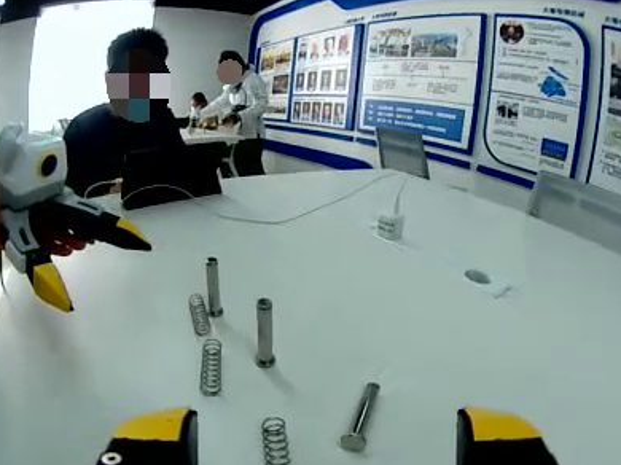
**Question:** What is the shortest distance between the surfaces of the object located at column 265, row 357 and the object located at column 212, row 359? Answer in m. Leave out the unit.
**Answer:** 0.028

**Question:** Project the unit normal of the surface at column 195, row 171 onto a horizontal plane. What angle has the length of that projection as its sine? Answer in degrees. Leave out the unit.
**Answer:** 79

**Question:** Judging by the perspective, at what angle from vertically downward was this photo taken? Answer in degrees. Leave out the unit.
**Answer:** 70

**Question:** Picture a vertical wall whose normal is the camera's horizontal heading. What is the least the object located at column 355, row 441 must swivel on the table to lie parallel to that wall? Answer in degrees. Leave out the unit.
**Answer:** 65

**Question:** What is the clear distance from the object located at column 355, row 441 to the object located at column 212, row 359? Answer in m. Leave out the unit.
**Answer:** 0.095

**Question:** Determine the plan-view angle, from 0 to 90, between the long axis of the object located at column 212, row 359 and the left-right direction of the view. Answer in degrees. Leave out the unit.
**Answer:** 79

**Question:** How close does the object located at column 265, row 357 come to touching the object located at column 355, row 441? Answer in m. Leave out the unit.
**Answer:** 0.075

